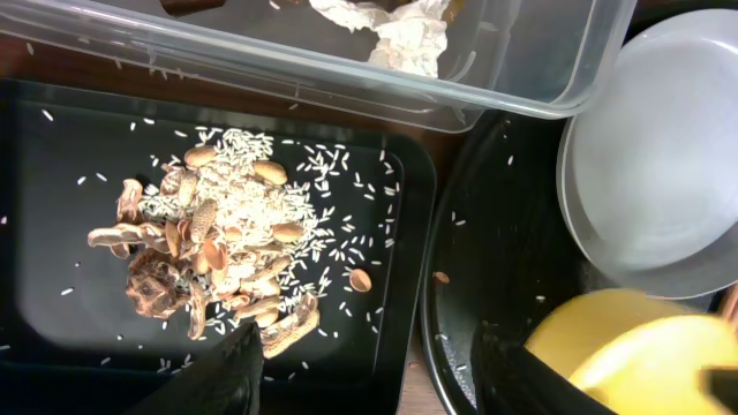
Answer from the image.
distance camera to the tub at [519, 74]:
20.3 centimetres
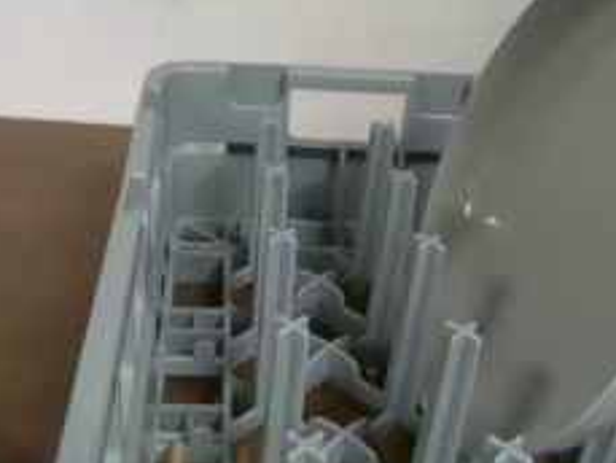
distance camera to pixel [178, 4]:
58.0 centimetres
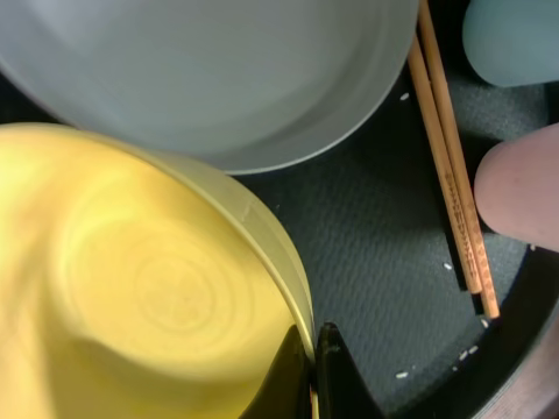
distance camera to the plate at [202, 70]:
17.2 centimetres
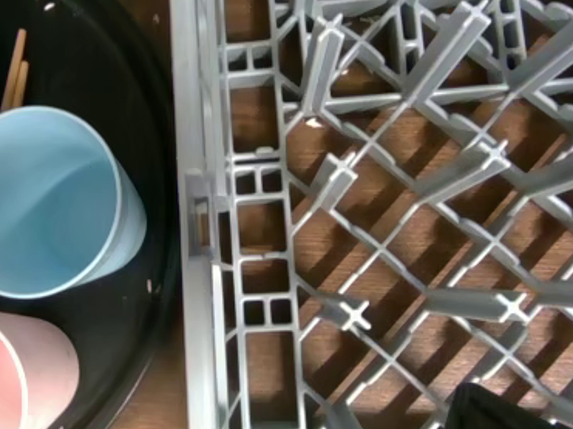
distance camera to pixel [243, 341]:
25.4 centimetres
